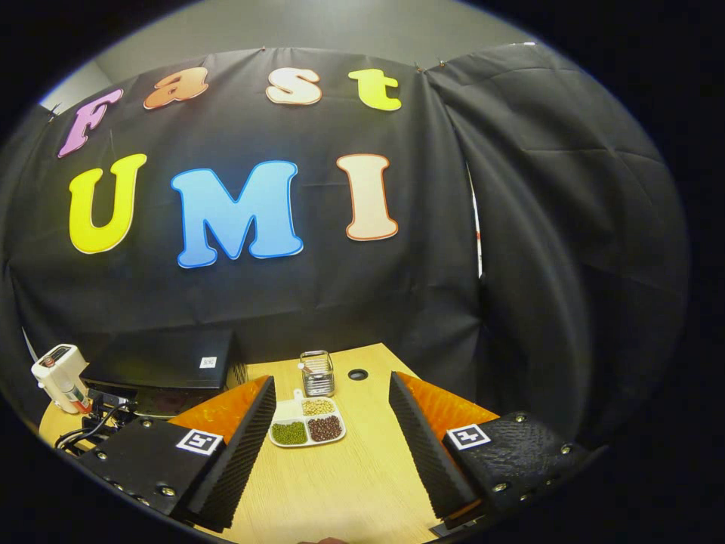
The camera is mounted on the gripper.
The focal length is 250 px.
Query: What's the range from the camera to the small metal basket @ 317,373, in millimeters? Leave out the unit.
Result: 519
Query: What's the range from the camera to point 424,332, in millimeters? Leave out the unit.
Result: 813
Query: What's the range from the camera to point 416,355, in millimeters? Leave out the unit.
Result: 811
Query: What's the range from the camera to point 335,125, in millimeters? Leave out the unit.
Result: 629
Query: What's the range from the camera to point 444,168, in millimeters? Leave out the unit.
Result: 783
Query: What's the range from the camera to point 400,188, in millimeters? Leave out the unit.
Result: 738
